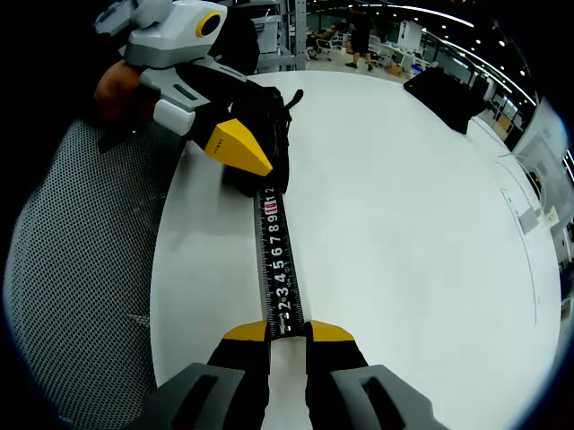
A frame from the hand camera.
**Question:** Hey, how wide's the tape measure (millimetres)?
**Answer:** Approx. 23 millimeters.

**Question:** Find the distance between the tape measure and the camera. Give it in millimetres.
**Answer:** Approx. 121 millimeters.

